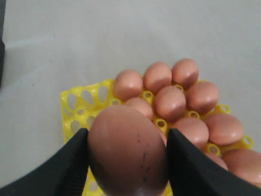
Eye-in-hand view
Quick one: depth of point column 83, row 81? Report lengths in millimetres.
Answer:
374
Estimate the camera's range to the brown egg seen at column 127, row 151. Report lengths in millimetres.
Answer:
93
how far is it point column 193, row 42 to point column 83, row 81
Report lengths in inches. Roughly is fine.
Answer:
10
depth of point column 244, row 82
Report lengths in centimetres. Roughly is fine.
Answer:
39
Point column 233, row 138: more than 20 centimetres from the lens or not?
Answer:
yes
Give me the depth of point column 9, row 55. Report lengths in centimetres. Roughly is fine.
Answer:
41
